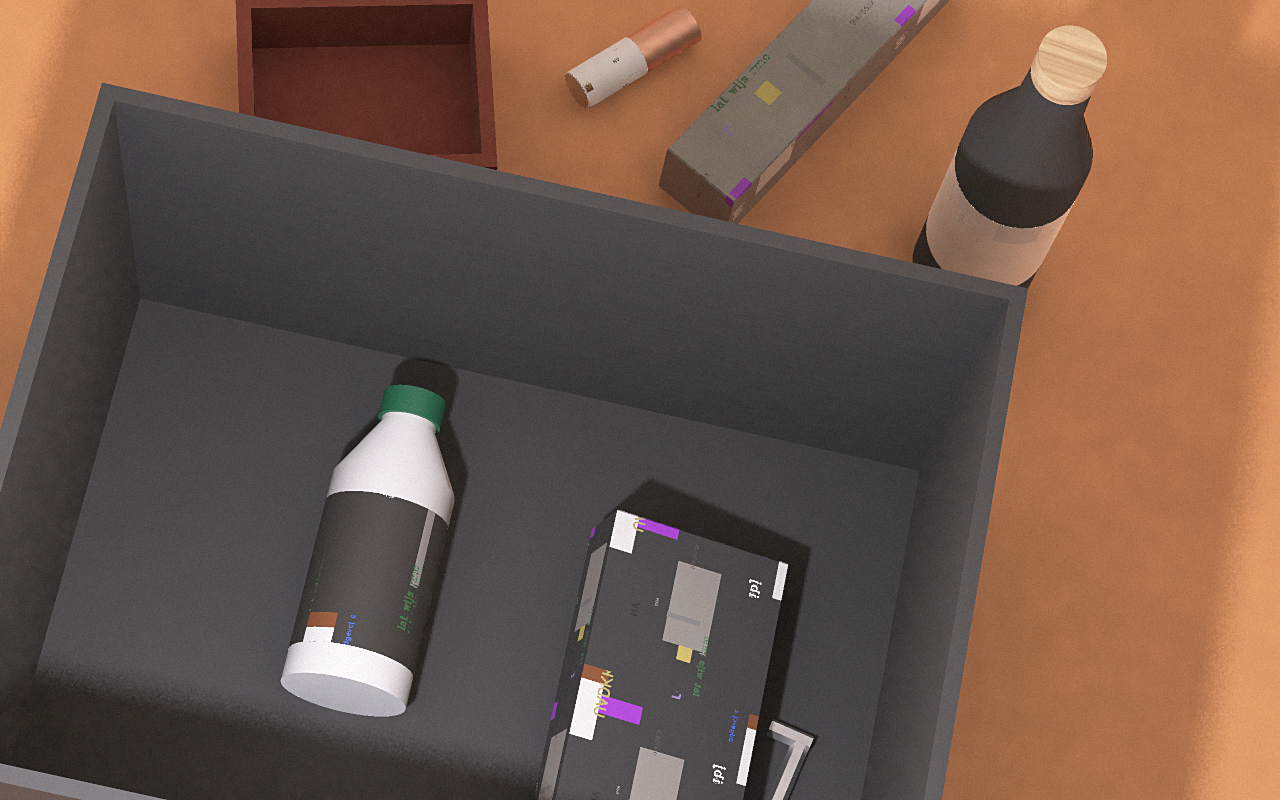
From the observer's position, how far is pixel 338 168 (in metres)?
1.371

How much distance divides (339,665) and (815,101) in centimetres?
37.2

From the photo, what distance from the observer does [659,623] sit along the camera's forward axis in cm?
147.1

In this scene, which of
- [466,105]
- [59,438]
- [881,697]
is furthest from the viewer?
[466,105]

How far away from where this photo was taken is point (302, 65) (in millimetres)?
1607

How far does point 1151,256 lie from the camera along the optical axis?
5.305 feet

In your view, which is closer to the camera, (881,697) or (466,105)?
(881,697)

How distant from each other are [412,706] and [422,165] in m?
0.279

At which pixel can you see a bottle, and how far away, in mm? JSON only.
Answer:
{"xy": [374, 564], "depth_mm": 1458}

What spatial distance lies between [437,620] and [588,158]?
0.253 meters

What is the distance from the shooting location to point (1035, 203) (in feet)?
4.805

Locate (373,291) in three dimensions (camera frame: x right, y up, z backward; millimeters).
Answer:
(-123, 50, -1489)

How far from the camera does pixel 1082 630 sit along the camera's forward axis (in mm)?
1543

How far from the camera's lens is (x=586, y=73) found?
160.0cm

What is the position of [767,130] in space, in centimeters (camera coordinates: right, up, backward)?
(6.2, 13.2, -157.2)

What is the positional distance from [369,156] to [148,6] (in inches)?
12.04

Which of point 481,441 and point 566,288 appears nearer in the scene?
point 566,288

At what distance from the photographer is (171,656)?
1494 mm
